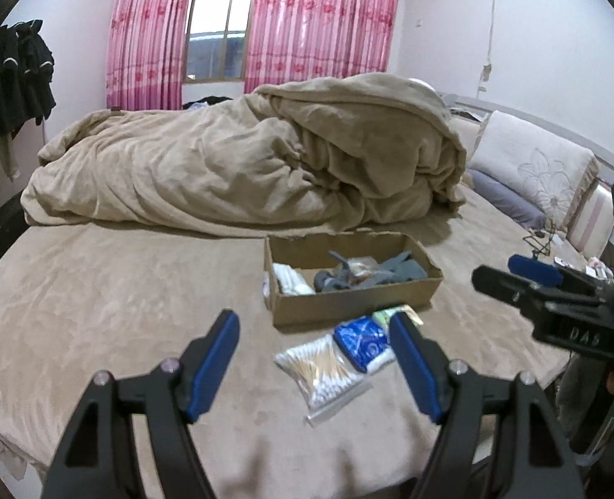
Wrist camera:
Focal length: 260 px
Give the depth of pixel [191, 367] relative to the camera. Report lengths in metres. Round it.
0.08

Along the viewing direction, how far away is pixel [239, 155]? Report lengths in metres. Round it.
0.44

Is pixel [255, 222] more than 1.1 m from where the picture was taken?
no

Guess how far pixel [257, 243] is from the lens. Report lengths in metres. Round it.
0.48

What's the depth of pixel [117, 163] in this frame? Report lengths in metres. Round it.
0.43

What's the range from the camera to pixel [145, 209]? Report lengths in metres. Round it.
0.45

